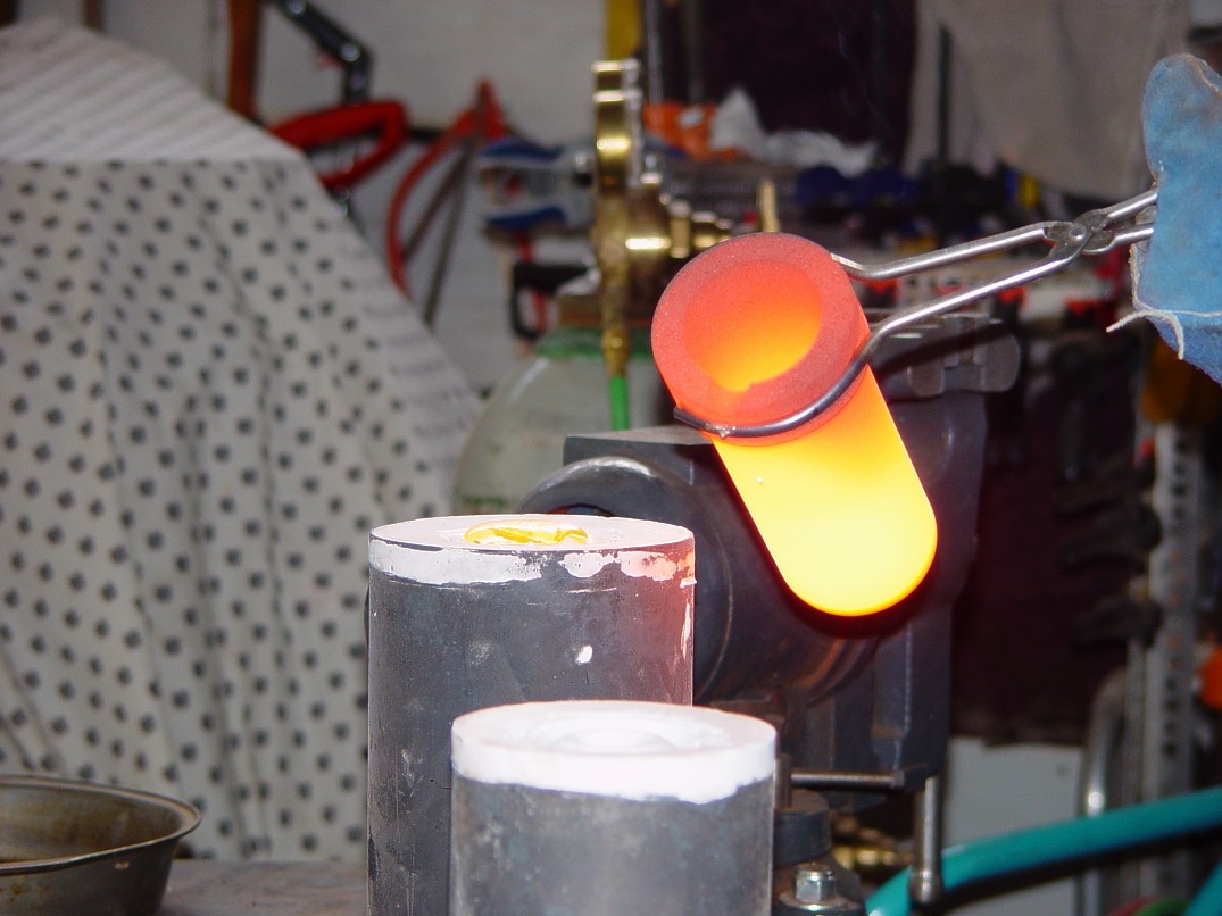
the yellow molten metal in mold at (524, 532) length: 40 mm
